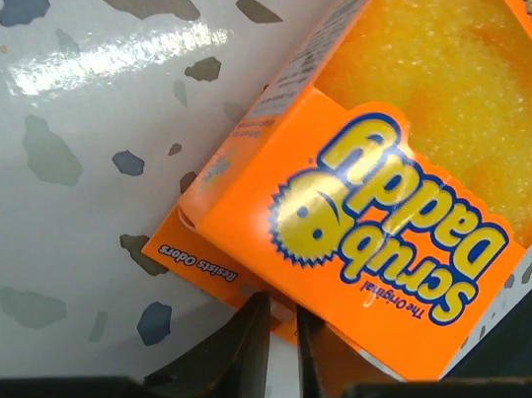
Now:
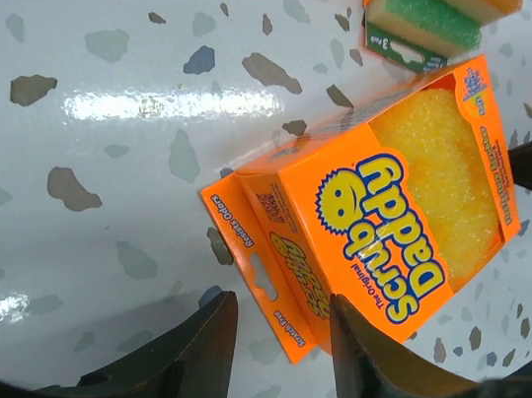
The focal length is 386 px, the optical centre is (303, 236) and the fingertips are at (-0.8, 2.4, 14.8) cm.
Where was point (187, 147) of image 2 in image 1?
[49, 137]
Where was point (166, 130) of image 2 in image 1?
[6, 121]
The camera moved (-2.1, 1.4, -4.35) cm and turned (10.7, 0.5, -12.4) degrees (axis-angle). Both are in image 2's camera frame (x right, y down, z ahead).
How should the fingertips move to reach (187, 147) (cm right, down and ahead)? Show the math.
In image 1: (49, 137)
Lens distortion: small
Corrected for the turn = (49, 137) rotated by (-10.7, -0.5, 12.4) degrees = (74, 160)
Shift in x = 74 - 187 = -113 px
Pixels from centre = 74 - 303 = -229 px
Depth = (focal length * move right - pixels from centre * move ahead) / shift = (386 * (-2.1) - (-229) * (-4.35)) / (-113) = (-810.6 - 996.15) / (-113) = -1806.75 / (-113) = 16.0 cm
Right of the camera = (x - centre x) * depth / focal length = (187 - 303) * 16.0 / 386 = -4.8 cm
Down from the camera = (y - centre y) * depth / focal length = (147 - 236) * 16.0 / 386 = -3.7 cm
From the fingertips = (right, down, depth) - fingertips = (-4.8, -3.7, 16.0) - (-0.8, 2.4, 14.8) = (-4.0, -6.1, 1.2) cm
Would the fingertips close on that exact spot? no
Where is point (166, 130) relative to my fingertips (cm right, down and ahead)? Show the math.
In image 1: (6, 121)
Lens distortion: small
Corrected for the turn = (6, 121) rotated by (-10.7, -0.5, 12.4) degrees = (39, 137)
Shift in x = 39 - 166 = -127 px
Pixels from centre = 39 - 303 = -264 px
Depth = (focal length * move right - pixels from centre * move ahead) / shift = (386 * (-2.1) - (-264) * (-4.35)) / (-127) = (-810.6 - 1148.4) / (-127) = -1959 / (-127) = 15.4 cm
Right of the camera = (x - centre x) * depth / focal length = (166 - 303) * 15.4 / 386 = -5.5 cm
Down from the camera = (y - centre y) * depth / focal length = (130 - 236) * 15.4 / 386 = -4.2 cm
From the fingertips = (right, down, depth) - fingertips = (-5.5, -4.2, 15.4) - (-0.8, 2.4, 14.8) = (-4.7, -6.6, 0.6) cm
Would the fingertips close on that exact spot? no
